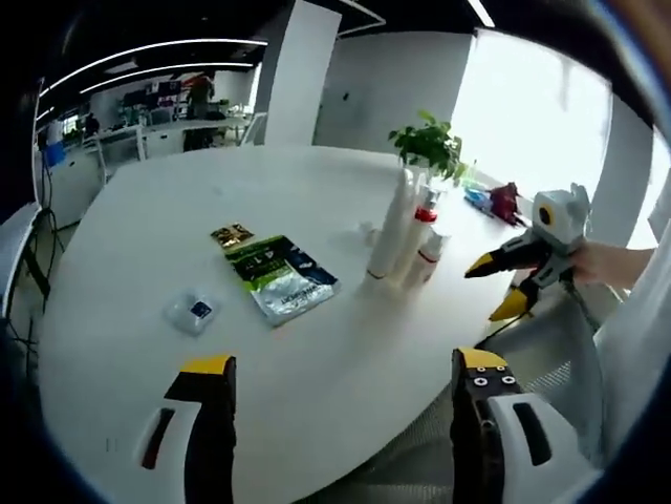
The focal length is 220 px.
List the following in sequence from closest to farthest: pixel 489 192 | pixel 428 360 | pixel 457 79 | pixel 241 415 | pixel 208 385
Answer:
pixel 208 385
pixel 241 415
pixel 428 360
pixel 489 192
pixel 457 79

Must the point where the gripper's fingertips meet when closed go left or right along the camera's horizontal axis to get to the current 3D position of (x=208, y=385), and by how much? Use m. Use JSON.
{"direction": "left", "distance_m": 0.051}

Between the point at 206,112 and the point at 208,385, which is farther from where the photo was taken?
the point at 206,112

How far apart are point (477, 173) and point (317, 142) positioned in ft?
8.724

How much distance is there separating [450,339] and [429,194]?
206mm

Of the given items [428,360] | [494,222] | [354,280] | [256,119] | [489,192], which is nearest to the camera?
[428,360]

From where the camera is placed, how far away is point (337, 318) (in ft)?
0.898

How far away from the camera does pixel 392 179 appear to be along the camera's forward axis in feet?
3.041

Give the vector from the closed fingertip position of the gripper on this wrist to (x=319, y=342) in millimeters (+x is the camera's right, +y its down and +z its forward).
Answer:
(-21, 55, 116)

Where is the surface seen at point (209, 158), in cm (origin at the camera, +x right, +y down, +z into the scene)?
(-53.4, -38.1, 73.5)

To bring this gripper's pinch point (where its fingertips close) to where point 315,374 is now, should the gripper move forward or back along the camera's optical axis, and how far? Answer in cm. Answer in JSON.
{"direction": "forward", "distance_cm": 8.2}

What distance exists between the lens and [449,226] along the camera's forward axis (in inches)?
24.60

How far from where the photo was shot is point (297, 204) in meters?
0.513

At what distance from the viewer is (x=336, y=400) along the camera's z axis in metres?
0.186

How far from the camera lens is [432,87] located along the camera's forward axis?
1.964 meters

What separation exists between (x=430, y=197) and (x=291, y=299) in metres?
0.226

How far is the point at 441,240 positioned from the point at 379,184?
58.8cm

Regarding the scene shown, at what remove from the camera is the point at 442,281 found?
382 mm

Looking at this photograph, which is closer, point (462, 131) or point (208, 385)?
point (208, 385)

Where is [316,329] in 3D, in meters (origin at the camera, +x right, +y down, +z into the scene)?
(-0.029, 0.093, 0.254)

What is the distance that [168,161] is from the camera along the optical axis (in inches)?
26.09

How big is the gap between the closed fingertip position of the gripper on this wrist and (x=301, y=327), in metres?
0.141

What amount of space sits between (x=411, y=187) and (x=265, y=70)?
3153mm

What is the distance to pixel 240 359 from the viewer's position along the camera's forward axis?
0.199m

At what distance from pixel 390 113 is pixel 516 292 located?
301.5 cm

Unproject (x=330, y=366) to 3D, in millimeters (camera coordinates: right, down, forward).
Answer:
(-10, 125, 218)

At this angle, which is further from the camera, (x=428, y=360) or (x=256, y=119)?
(x=256, y=119)
